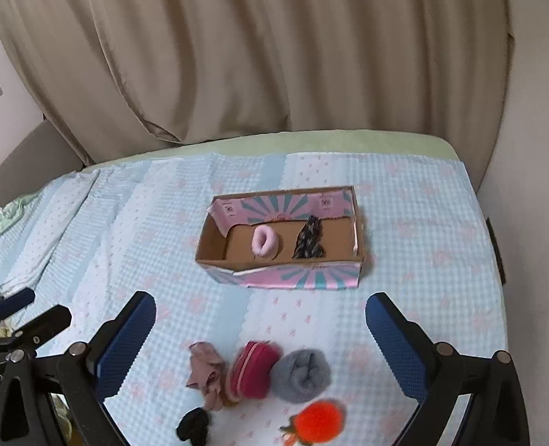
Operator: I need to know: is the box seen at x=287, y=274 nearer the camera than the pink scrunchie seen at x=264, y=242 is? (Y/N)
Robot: Y.
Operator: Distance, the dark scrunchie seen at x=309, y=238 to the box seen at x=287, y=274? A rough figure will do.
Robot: Roughly 0.10 metres.
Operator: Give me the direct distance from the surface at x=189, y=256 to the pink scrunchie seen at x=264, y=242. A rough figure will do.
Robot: It's about 0.20 metres.
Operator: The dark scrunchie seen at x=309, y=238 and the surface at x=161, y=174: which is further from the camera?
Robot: The surface at x=161, y=174 is farther.
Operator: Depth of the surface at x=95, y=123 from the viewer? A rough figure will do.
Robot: Roughly 0.94 metres from the viewpoint.
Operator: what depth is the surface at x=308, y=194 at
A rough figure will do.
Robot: 0.50 metres from the camera.
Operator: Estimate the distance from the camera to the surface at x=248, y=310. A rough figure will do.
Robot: Around 0.47 metres.
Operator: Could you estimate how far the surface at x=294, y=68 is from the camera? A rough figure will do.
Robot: The surface at x=294, y=68 sits about 0.67 metres away.
